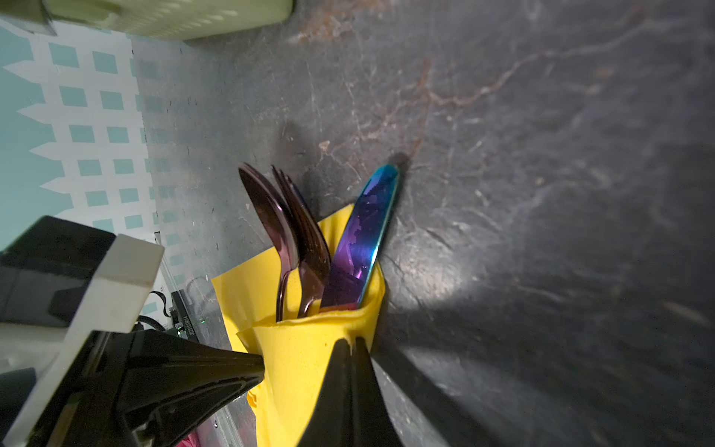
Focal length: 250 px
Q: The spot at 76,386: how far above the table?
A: about 0.092m
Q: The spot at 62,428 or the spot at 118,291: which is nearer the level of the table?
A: the spot at 118,291
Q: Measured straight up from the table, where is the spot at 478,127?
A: about 0.000m
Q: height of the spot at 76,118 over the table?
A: about 0.085m
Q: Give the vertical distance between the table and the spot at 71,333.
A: about 0.084m
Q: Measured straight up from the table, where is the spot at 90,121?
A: about 0.067m
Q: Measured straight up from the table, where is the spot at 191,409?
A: about 0.048m
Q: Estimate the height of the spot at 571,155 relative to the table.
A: about 0.000m
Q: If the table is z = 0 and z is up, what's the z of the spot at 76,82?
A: about 0.074m
